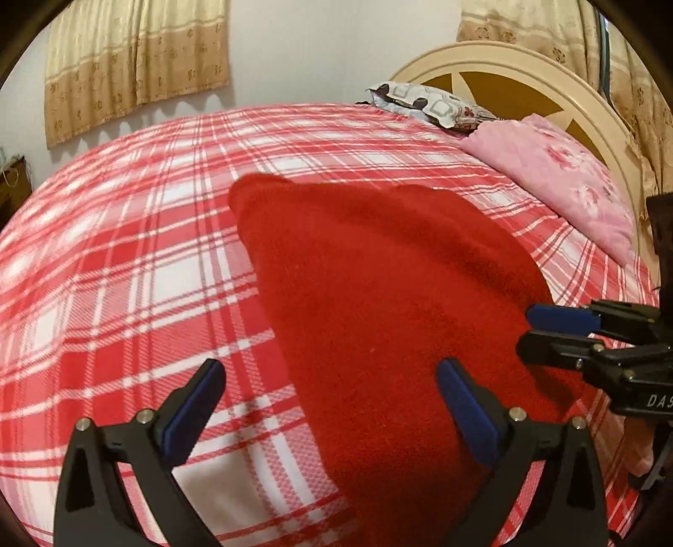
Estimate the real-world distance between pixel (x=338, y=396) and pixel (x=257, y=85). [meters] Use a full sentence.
Taking depth into account, pixel (x=338, y=396) and pixel (x=257, y=85) are 2.117 m apart.
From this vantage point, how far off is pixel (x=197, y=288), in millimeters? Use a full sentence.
The distance between the lens and pixel (x=197, y=288) is 183 mm.
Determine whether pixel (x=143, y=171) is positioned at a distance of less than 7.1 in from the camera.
nope
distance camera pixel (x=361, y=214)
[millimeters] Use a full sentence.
Pixel (x=361, y=214) appears at a camera distance of 167 mm.
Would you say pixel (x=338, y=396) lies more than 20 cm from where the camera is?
nope
